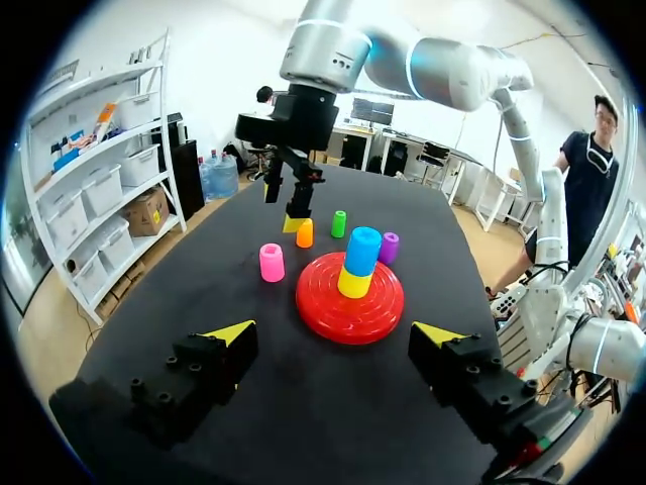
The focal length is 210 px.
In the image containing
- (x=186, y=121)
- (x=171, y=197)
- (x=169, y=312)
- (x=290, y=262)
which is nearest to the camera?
(x=169, y=312)

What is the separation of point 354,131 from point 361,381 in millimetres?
2463

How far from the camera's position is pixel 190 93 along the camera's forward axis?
1365 millimetres

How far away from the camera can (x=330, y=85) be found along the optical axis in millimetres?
185

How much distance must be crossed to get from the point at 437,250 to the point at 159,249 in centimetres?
179.8

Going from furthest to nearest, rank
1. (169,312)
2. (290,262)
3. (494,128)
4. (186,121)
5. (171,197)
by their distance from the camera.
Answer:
(494,128), (186,121), (171,197), (290,262), (169,312)

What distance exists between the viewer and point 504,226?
8.008ft

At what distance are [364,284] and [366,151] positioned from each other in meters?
2.44

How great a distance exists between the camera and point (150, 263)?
3.747ft

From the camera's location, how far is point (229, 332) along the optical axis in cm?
8.6

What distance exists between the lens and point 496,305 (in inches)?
17.82

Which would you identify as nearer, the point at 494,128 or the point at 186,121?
the point at 186,121

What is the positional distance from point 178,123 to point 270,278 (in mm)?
1801

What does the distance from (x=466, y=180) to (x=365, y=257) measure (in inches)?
127.50

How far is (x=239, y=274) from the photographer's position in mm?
345

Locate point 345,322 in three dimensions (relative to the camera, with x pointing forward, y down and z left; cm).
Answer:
(27.3, 10.2, -1.7)

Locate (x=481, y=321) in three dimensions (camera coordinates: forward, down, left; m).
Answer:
(0.309, 0.140, -0.279)

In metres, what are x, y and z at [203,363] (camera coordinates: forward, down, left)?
(0.060, 0.044, 0.049)

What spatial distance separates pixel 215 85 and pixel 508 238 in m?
4.11

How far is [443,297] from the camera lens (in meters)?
0.35

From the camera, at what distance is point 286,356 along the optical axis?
0.24 metres

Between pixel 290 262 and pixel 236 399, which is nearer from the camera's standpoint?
pixel 236 399

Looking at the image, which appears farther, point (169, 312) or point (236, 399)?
point (169, 312)
